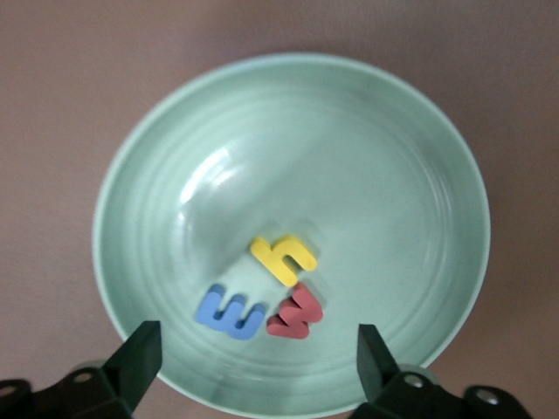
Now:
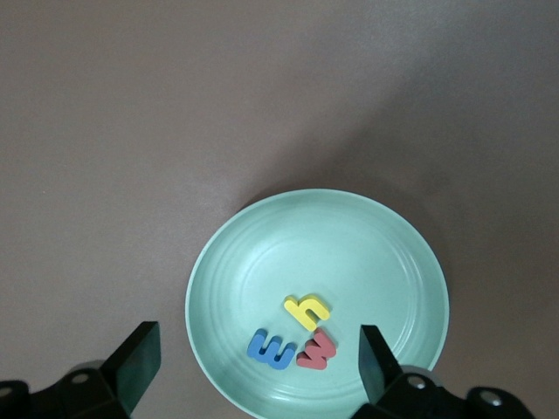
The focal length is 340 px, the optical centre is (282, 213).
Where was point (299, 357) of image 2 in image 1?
[270, 322]
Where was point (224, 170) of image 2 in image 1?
[155, 33]
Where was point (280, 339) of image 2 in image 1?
[245, 298]
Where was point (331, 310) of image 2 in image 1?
[319, 257]
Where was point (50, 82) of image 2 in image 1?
out of view
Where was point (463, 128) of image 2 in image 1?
out of view
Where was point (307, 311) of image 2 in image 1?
[285, 258]
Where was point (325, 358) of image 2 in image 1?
[307, 323]
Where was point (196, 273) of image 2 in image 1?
[109, 197]
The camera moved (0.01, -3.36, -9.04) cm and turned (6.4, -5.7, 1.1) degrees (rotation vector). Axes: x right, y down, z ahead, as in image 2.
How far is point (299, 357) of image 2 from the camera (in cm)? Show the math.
In image 1: (270, 322)
Lens distortion: small
Corrected for the turn = (270, 322) rotated by (-6.4, 5.7, -1.1) degrees = (307, 366)
Parallax in y = 366 - 357 = 9 px, too small to triangulate
Depth: about 28.3 cm
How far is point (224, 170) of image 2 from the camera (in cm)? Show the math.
In image 1: (155, 33)
Lens distortion: small
Corrected for the turn = (155, 33) rotated by (-6.4, 5.7, -1.1) degrees = (195, 86)
Parallax in y = 86 - 170 = -84 px
Pixels from centre = 86 - 213 = -127 px
Depth = (focal length * move down - pixels from centre * move ahead) / parallax = (340 * (-3.36) - (-127) * (-9.04)) / (-84) = (-1142.4 - 1148.08) / (-84) = -2290.48 / (-84) = 27.3 cm
